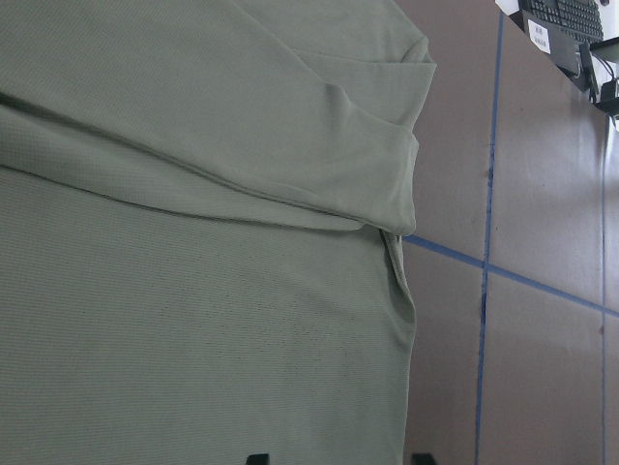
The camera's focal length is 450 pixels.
Q: I want to know how far the surface at <351, 301> is from the camera.
A: About 43.3 cm from the camera.
Q: Is the surface at <30, 81> more remote from the camera than the surface at <390, 137>? Return a boolean.
A: false
Q: Give me the range from the camera to the surface at <275, 241>.
A: Estimated at 38.6 cm.
Q: For this image, determine the depth of the surface at <362, 403>.
A: The camera is 43.0 cm from the surface at <362, 403>.
Q: distance camera the surface at <420, 308>
A: The camera is 50.1 cm from the surface at <420, 308>.
Q: What is the depth value of the surface at <140, 83>?
A: Its depth is about 32.3 cm.
